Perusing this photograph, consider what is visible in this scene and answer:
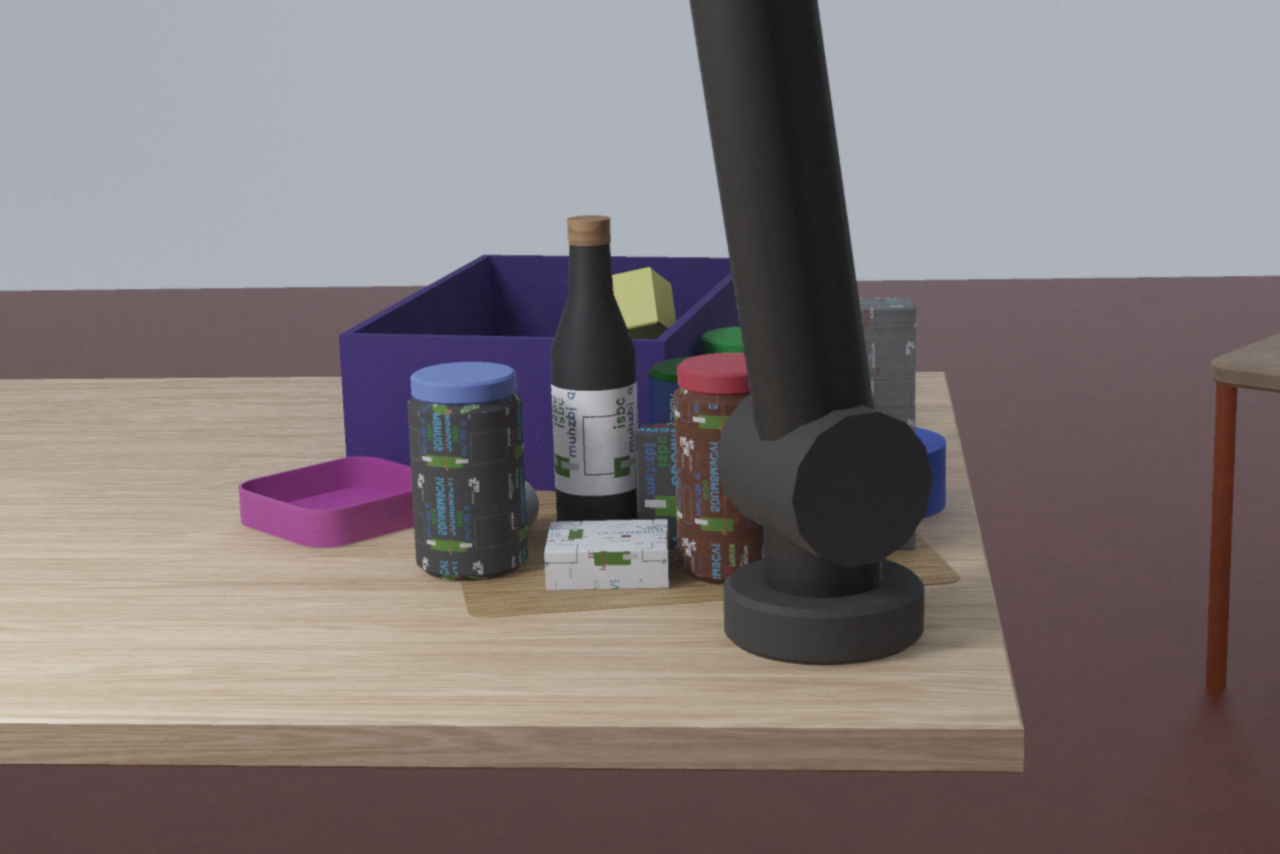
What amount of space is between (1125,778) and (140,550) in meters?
1.56

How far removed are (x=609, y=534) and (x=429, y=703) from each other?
10.21 inches

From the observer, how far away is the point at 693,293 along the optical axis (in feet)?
6.69

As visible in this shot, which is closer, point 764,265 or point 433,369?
point 764,265

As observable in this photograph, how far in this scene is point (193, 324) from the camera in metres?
5.85

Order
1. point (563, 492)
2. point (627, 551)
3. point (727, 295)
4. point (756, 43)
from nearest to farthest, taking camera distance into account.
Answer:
point (756, 43) < point (627, 551) < point (563, 492) < point (727, 295)

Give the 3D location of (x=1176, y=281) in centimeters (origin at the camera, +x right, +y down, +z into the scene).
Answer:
(146.9, -39.8, 607.4)

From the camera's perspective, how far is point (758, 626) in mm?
1333

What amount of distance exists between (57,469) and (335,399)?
30.5 cm

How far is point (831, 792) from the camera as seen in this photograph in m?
2.75

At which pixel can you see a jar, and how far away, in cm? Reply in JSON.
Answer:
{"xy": [467, 471], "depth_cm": 147.7}

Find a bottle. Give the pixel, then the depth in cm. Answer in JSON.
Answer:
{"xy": [593, 386], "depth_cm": 153.4}

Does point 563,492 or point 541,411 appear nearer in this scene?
point 563,492

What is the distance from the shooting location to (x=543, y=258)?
2065 millimetres

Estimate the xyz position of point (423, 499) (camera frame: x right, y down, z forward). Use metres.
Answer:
(-0.146, 0.049, 1.495)

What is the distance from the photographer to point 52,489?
176.8 centimetres

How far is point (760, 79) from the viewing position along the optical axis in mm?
1250

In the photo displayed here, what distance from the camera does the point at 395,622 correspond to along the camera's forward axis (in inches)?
56.08

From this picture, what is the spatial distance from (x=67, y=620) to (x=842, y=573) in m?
0.51
